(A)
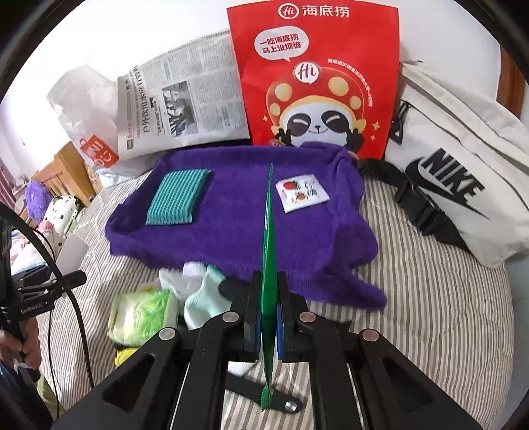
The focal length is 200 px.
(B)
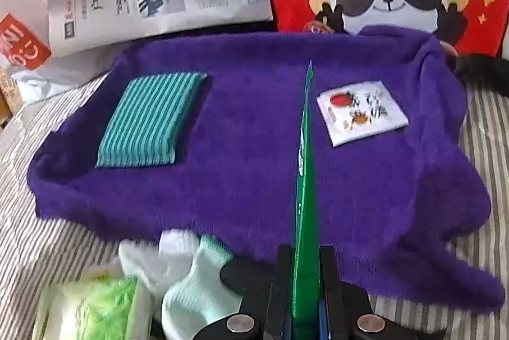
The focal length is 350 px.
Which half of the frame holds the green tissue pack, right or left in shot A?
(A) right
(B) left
(B) left
